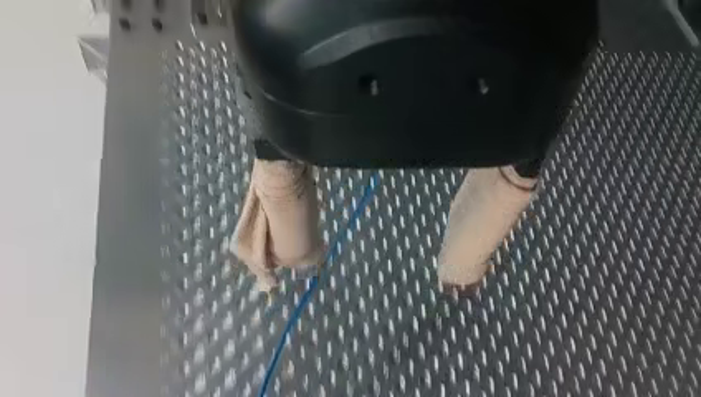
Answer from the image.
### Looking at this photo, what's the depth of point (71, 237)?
37.9 centimetres

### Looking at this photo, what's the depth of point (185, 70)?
47.6 centimetres

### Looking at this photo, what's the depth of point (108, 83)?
44.9 centimetres

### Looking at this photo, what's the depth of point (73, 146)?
42.0 centimetres

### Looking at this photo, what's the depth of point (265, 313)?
37.4 centimetres

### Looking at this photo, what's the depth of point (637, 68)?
60.4 centimetres

